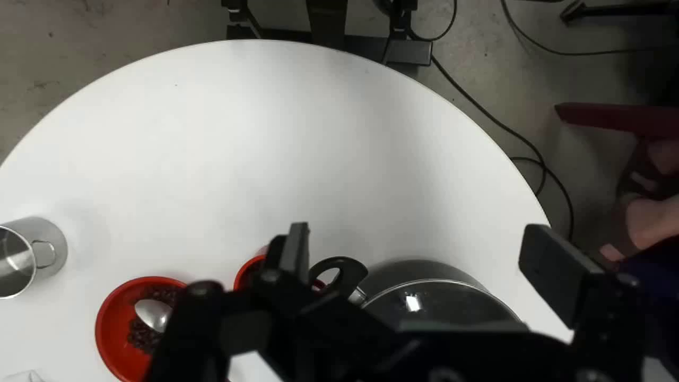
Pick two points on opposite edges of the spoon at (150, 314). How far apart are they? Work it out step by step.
True size ≈ 3.6 cm
Opposite edges: (146, 324), (158, 300)
Size in the image = √((158 − 146)² + (324 − 300)²) = 27 px
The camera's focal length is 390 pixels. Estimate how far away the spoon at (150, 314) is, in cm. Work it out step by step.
Depth = focal length × true size ÷ size in the image = 390 × 3.6 ÷ 27 = 52.0 cm
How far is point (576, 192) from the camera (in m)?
1.292
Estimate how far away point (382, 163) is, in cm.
53.1
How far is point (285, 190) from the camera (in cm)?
53.7
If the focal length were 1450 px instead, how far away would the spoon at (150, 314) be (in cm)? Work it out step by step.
Depth = focal length × true size ÷ size in the image = 1450 × 3.6 ÷ 27 = 193.3 cm
